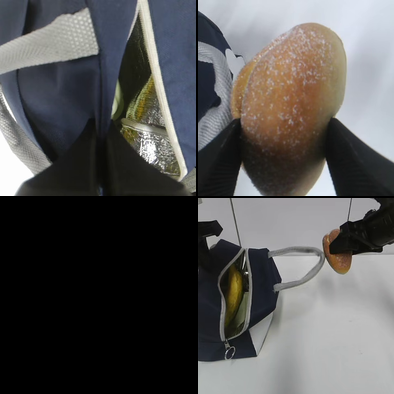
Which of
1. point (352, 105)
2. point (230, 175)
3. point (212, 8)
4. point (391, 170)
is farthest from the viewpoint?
point (212, 8)

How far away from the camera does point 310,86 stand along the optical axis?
0.10m

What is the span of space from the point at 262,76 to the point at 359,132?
245 millimetres

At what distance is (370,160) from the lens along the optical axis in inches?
3.07

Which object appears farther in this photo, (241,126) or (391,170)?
(241,126)

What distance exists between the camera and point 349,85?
1.073 ft

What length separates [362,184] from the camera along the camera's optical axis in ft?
0.23

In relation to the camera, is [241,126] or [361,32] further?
[361,32]

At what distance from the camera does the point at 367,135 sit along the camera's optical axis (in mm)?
302

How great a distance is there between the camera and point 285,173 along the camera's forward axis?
0.10 metres

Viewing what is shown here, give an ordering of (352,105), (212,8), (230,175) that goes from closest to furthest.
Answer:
(230,175) → (352,105) → (212,8)

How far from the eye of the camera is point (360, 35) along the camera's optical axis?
343 mm

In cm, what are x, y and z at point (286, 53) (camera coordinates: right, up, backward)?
(-0.5, 2.2, -9.9)

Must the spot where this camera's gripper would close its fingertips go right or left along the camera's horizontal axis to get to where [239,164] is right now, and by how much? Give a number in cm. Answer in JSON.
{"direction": "left", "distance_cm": 2.3}

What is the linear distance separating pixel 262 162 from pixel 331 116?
1.79 inches

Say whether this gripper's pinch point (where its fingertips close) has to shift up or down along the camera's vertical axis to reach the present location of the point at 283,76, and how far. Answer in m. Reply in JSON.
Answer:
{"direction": "up", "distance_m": 0.031}

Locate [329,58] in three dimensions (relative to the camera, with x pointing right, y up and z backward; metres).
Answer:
(0.018, 0.021, -0.108)

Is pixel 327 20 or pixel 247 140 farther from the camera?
pixel 327 20

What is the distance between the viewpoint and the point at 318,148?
106 mm

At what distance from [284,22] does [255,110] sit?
351 millimetres

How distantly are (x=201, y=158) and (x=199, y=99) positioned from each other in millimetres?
171

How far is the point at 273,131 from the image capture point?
0.09 m

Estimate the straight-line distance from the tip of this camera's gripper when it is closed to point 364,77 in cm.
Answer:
23.8

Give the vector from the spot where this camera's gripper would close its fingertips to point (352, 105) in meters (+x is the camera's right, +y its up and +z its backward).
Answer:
(0.096, 0.009, -0.197)

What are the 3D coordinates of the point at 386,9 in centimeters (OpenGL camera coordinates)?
(14.9, 14.7, -33.8)

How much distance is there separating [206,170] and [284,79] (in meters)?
0.05

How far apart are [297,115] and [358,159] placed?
0.03m
